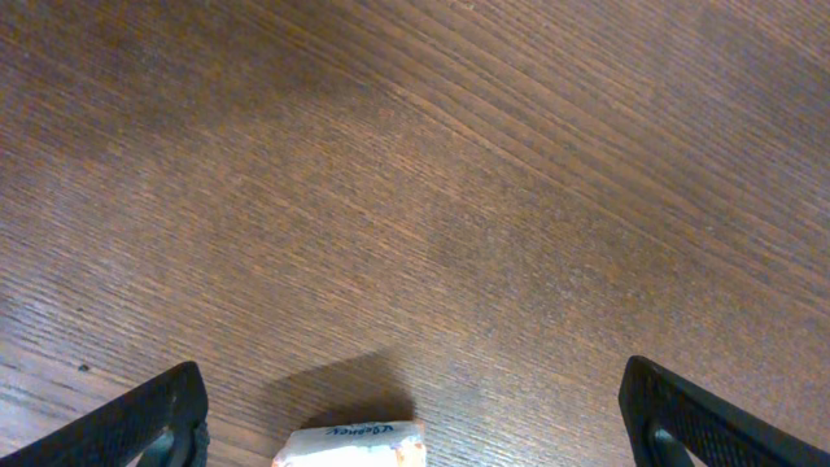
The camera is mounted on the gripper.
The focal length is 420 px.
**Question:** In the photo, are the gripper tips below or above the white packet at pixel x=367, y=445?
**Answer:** above

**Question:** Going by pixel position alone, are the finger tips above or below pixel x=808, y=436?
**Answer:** above

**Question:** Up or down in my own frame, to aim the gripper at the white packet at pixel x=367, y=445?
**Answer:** down

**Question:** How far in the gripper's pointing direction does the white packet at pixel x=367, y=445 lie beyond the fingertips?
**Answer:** roughly 3.0 cm

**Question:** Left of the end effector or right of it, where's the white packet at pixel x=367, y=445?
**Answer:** left

